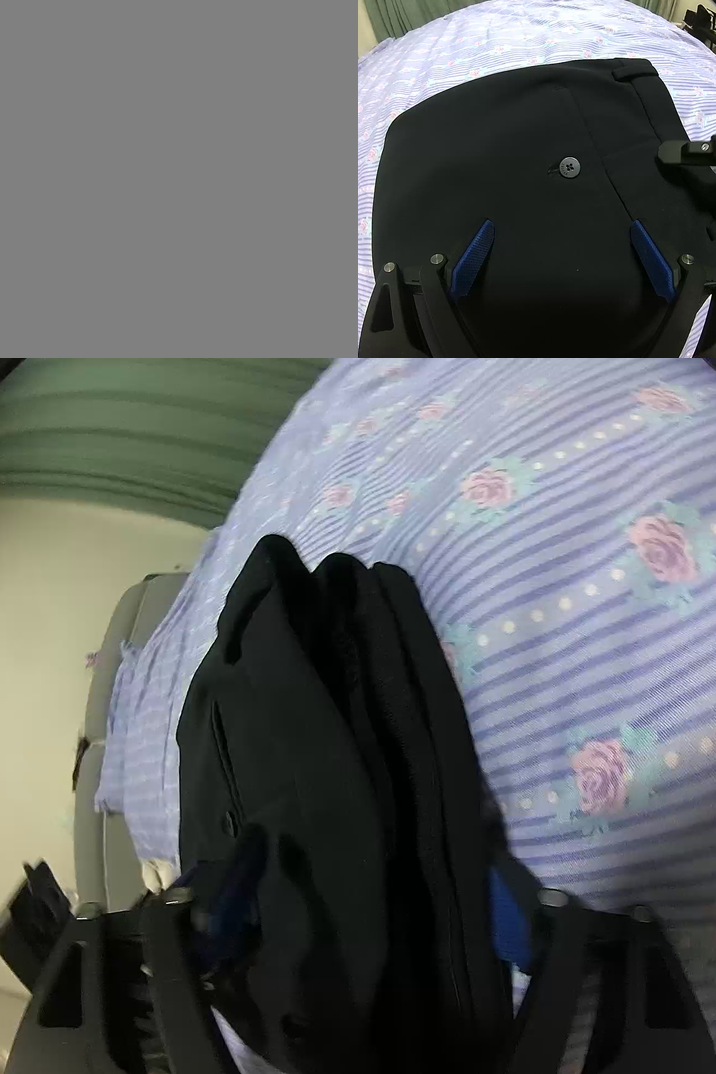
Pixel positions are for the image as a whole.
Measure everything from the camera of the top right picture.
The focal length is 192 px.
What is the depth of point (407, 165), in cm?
13.7
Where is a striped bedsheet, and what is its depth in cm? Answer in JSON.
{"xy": [446, 60], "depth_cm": 25.4}
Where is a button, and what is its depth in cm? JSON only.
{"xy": [570, 167], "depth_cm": 13.8}
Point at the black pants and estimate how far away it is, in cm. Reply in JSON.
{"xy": [508, 156], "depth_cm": 14.0}
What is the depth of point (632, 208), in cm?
12.4
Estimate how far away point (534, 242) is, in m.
0.114
